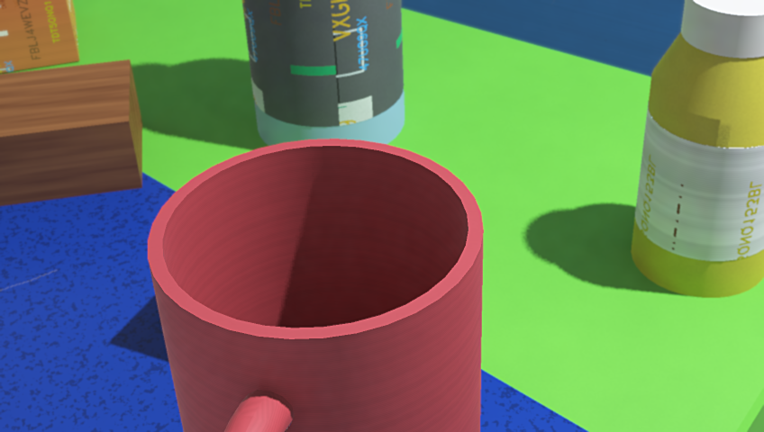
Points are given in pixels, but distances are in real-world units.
1. Pixel x=398, y=430 is how far from pixel x=239, y=85?
Just about 28.6 cm.
2. Estimate how far from the lens pixel x=29, y=120 is.
I'd say 40.1 cm.
3. pixel x=398, y=430 further from lens than pixel x=553, y=340
no
4. In this picture, how far from the camera is pixel x=692, y=75?
31.7 cm or so.
